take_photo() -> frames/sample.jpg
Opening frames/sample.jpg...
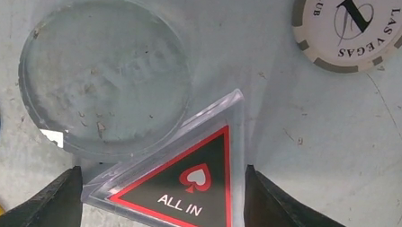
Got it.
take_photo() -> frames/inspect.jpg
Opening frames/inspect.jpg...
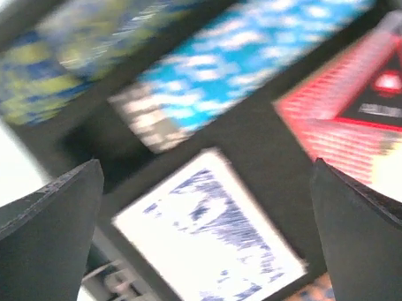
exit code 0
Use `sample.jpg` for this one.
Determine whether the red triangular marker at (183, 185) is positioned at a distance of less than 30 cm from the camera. Yes.
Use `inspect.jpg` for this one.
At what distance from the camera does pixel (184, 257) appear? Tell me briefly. Relative to the camera, pixel (184, 257) sits at a depth of 21.7 cm.
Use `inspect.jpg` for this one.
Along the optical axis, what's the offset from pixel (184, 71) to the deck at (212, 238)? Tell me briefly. The deck at (212, 238) is more remote from the camera than pixel (184, 71) by 3.3 cm.
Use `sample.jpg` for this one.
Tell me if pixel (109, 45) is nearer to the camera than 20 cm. Yes.
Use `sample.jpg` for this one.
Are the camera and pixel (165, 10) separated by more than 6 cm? Yes.
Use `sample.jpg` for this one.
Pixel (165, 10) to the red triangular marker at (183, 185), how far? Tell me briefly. As the crow flies, pixel (165, 10) to the red triangular marker at (183, 185) is 6.5 cm.
